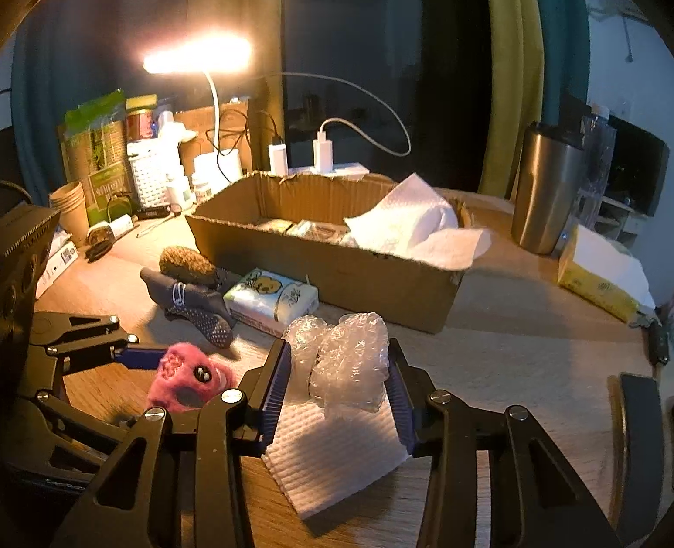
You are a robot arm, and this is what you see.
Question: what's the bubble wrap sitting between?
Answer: It's between the two gripper jaws, above the white textured cloth.

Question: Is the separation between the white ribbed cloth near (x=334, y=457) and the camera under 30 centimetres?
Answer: Yes.

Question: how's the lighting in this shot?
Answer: It's a dim room with a bright, overexposed warm glow from the lamp at upper left.

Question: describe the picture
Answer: A black two-jaw gripper is around a bundle of bubble wrap at a cluttered wooden desk, with a pink plush, an open cardboard box, a steel tumbler and a lit lamp in view.

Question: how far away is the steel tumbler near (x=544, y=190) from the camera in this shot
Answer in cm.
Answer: 24.0 centimetres from the camera.

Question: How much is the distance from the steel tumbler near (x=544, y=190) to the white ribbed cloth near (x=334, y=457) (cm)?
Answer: Approximately 34.1 centimetres.

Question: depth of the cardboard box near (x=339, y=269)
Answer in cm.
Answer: 19.1 centimetres, roughly.

